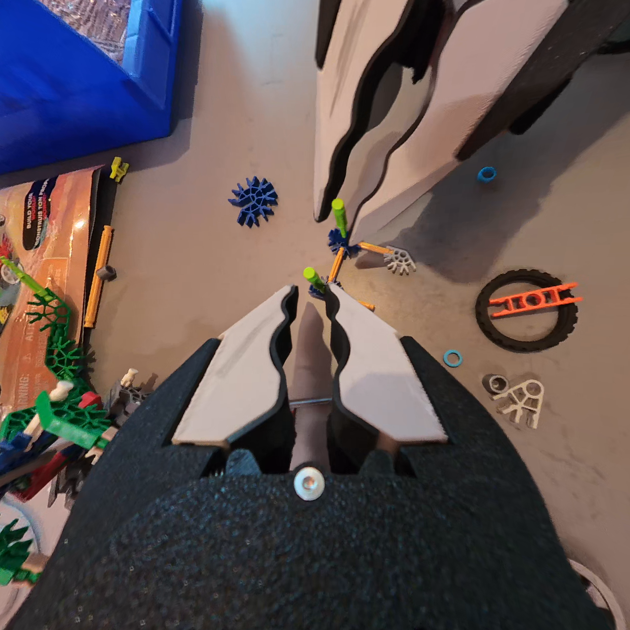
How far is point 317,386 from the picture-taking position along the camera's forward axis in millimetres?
166

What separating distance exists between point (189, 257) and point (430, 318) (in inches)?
7.04

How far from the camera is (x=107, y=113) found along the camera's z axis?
0.670 ft

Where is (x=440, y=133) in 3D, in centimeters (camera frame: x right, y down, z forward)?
(4.6, -6.7, 9.7)

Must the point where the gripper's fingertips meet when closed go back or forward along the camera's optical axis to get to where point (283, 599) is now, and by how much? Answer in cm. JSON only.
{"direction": "back", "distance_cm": 11.3}

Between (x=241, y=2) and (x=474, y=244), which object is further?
(x=241, y=2)

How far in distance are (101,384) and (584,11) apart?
11.84 inches

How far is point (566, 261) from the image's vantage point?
0.14 m

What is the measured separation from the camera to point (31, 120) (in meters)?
0.21

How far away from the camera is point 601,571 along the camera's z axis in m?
0.12

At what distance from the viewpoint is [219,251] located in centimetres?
19.9

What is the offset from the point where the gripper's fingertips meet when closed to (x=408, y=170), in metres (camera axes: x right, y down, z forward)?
(0.038, -0.044, -0.043)

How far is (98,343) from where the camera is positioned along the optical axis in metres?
0.21

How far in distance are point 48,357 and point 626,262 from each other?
369 millimetres

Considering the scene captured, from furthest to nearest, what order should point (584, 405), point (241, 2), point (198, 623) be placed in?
point (241, 2) → point (584, 405) → point (198, 623)

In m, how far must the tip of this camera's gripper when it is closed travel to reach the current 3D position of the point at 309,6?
0.25

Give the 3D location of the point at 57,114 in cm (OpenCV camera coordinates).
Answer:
(-19.8, -15.4, 20.3)

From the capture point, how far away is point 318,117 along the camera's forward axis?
120 millimetres

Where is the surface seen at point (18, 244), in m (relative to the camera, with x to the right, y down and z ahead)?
(-0.263, -0.062, 0.234)

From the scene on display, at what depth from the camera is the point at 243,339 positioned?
0.09 m

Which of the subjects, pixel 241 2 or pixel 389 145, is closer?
pixel 389 145

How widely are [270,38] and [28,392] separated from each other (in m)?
0.34

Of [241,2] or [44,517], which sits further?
[241,2]

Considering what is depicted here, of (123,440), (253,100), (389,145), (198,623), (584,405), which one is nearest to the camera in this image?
(198,623)

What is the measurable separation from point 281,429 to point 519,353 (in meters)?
0.14

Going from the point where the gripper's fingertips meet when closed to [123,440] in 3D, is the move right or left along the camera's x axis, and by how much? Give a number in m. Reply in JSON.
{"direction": "left", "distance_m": 0.046}
